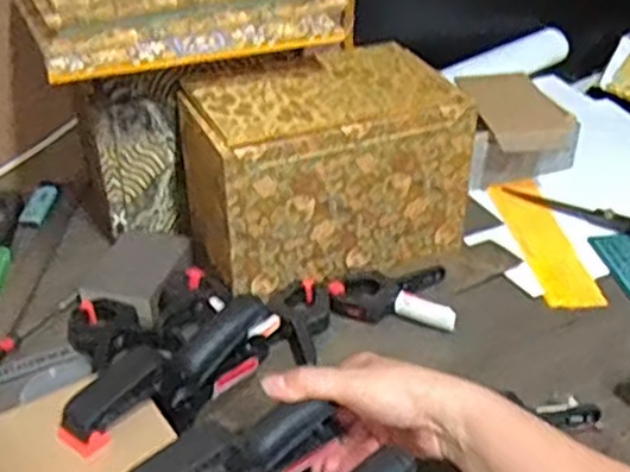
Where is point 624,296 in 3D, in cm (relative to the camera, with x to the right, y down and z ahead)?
(28.9, 5.7, 73.7)

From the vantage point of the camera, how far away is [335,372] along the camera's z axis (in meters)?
0.524

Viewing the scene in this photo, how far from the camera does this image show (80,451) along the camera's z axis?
498mm

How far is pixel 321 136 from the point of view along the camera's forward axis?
0.663 m

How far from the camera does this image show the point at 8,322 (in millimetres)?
698

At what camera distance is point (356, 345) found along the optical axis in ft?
2.276

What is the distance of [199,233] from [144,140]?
104 mm

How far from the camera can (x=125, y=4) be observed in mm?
649

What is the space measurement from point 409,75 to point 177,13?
21.5cm

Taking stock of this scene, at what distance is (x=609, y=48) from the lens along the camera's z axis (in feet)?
4.357

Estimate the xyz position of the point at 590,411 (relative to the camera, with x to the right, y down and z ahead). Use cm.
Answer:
(21.0, 13.4, 60.2)

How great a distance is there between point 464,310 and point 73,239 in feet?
1.283

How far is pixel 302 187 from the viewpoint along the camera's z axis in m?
0.675

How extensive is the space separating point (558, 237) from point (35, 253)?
519 mm

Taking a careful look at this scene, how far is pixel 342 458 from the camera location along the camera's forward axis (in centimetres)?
55.3

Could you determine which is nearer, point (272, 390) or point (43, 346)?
point (272, 390)

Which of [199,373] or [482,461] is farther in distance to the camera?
[199,373]

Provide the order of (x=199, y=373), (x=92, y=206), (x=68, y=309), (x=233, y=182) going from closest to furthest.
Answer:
(x=199, y=373), (x=233, y=182), (x=68, y=309), (x=92, y=206)

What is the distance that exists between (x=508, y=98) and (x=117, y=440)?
25.16 inches

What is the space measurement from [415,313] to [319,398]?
0.201 meters

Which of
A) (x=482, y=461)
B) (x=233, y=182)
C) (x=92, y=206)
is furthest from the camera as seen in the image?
(x=92, y=206)

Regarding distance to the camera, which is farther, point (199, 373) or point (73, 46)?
point (73, 46)

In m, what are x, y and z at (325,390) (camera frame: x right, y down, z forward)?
(0.007, 0.101, 0.523)
